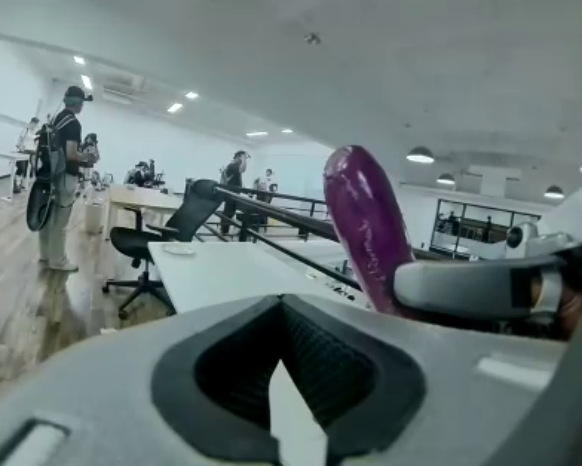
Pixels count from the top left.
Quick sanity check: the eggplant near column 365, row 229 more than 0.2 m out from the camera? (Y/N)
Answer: N
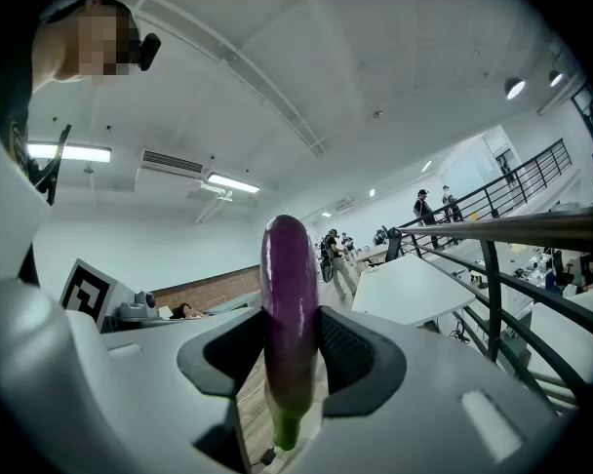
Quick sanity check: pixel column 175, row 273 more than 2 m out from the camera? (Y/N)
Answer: Y
